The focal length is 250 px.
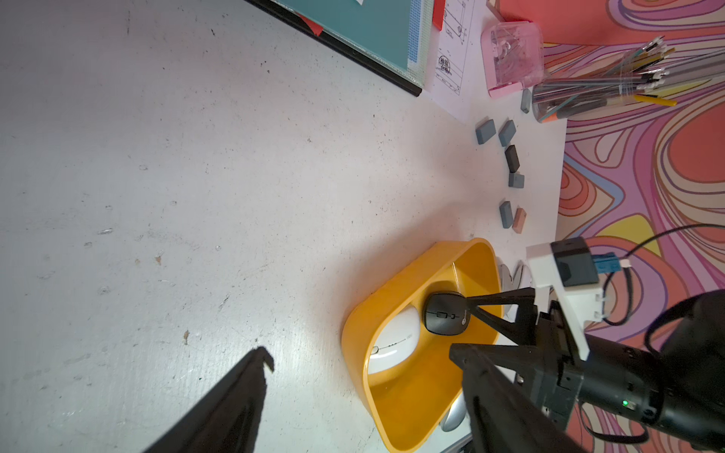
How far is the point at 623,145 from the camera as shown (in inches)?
24.74

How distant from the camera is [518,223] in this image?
52.5 cm

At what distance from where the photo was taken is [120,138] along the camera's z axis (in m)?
0.174

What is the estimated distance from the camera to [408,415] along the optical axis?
1.017 feet

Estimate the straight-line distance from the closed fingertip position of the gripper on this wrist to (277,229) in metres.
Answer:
0.173

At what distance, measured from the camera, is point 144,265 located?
0.186m

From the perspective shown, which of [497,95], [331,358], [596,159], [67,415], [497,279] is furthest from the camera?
[596,159]

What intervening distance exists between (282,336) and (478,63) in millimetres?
469

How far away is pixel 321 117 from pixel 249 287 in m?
0.170

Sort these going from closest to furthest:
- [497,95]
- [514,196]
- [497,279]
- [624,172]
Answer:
[497,279]
[497,95]
[514,196]
[624,172]

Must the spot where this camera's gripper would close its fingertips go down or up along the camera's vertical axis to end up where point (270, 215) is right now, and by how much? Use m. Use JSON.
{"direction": "up", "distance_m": 0.057}

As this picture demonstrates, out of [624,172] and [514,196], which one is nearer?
[514,196]

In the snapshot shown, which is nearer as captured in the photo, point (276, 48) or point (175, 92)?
point (175, 92)

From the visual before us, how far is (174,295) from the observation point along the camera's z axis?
0.198m

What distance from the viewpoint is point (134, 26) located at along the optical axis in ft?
0.573

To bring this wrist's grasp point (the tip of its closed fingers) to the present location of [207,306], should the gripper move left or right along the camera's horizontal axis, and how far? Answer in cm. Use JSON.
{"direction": "left", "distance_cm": 13.0}

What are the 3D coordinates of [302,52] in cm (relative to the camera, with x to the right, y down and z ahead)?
(-5.8, -15.3, 24.4)

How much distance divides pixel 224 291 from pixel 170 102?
145 mm

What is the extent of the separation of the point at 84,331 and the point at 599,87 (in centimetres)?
75.0

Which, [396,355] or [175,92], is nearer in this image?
[175,92]

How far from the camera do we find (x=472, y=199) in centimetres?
43.3

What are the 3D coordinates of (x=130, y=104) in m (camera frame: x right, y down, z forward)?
(-0.162, -0.077, 0.176)

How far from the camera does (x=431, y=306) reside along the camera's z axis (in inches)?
13.71

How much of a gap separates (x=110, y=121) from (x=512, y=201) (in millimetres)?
590

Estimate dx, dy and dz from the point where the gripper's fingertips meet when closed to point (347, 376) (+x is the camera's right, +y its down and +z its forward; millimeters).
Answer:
(-19, 121, 205)

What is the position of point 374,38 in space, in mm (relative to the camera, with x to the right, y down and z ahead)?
(10, -167, 245)

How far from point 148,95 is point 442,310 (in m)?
0.367
